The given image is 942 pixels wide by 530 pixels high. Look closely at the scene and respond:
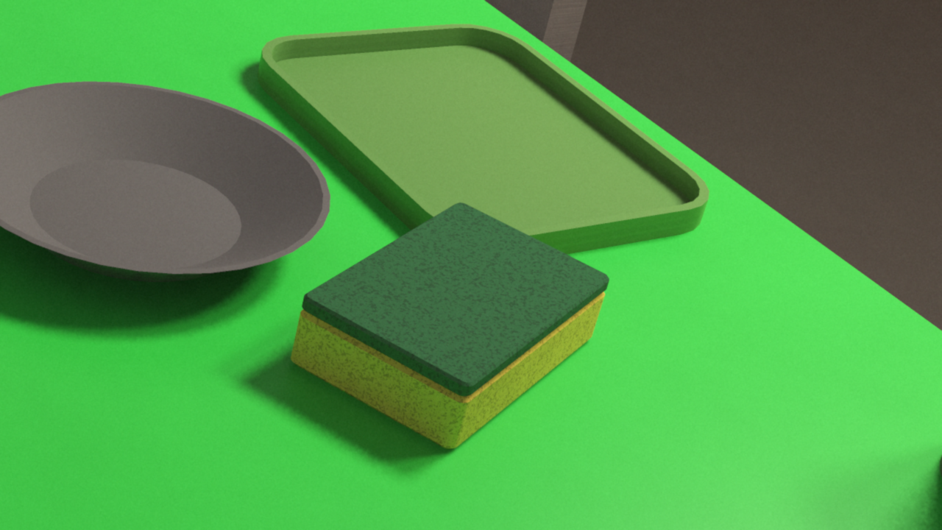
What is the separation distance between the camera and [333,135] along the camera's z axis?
2.581ft

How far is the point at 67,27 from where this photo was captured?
83.9 centimetres

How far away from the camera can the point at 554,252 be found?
698mm

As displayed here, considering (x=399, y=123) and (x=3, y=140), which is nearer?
(x=3, y=140)

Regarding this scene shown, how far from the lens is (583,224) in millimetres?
760

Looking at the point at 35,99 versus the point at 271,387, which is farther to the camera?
the point at 35,99

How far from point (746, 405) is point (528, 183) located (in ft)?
0.542

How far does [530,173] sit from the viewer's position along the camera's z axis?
0.812 m

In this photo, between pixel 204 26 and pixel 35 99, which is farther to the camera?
pixel 204 26

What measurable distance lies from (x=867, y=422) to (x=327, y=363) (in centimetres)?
21.9

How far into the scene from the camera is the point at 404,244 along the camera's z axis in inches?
26.68

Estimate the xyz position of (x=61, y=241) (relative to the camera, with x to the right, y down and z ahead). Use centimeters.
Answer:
(-15.5, -0.9, 67.3)

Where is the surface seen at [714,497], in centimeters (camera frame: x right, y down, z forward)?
(8.7, 8.3, 63.4)

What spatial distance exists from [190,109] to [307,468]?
0.710 ft

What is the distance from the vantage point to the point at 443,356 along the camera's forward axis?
617 millimetres

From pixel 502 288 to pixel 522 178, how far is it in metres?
0.149

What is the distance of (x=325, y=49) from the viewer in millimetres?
868
